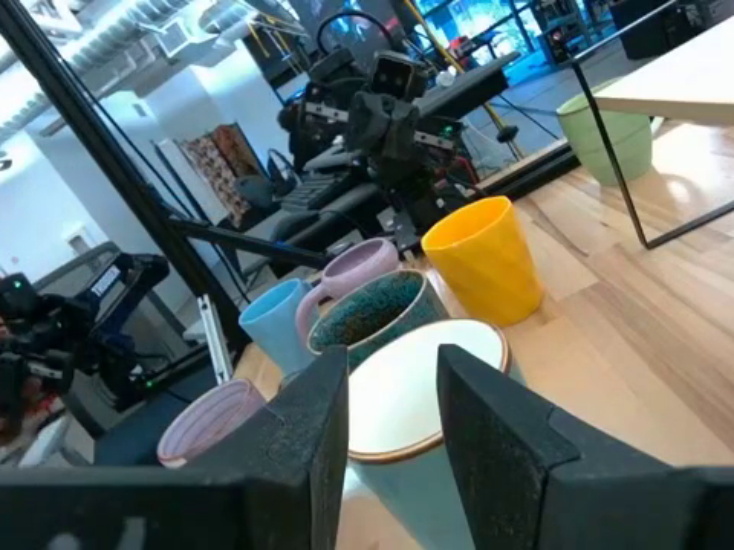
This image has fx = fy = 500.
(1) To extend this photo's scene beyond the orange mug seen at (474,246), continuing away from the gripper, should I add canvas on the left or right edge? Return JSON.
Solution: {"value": "right"}
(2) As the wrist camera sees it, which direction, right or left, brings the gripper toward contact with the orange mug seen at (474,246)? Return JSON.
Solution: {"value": "right"}
